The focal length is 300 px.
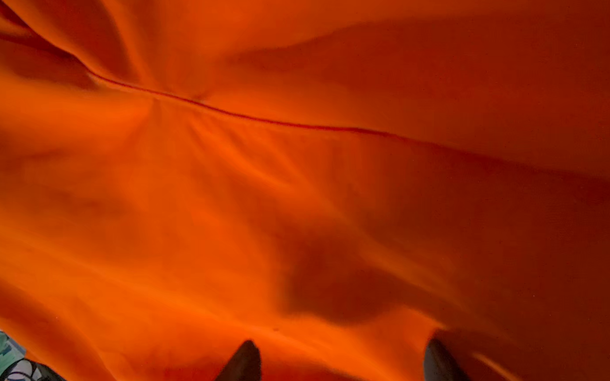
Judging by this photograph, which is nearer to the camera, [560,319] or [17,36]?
[560,319]

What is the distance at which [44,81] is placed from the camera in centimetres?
12.3

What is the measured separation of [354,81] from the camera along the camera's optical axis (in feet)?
0.250

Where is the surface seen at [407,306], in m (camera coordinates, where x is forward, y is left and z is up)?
(0.092, -0.033, -0.034)

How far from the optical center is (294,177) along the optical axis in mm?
94

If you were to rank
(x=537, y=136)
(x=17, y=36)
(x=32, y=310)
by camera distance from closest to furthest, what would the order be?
(x=537, y=136), (x=17, y=36), (x=32, y=310)

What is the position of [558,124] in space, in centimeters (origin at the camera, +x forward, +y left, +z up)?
(5.6, -5.3, 1.3)

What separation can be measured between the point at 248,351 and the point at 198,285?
45 mm

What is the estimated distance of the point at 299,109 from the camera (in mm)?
87

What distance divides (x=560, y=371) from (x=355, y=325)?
5.7 centimetres

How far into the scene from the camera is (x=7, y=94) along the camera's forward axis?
5.02 inches

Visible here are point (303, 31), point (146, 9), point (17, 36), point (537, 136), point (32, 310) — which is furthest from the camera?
point (32, 310)

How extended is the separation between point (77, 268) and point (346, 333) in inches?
5.36

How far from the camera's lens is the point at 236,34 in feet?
0.294

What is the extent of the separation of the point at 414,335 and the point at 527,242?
45mm

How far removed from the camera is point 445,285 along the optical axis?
3.28 inches

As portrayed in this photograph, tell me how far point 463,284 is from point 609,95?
53mm

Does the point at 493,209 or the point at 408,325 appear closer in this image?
the point at 493,209

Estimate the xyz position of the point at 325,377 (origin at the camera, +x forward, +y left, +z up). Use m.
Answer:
(0.116, -0.009, -0.068)

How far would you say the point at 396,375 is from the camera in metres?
0.101

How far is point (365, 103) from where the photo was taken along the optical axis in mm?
77

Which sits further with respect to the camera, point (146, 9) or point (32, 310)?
point (32, 310)

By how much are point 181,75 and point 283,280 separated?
0.242ft
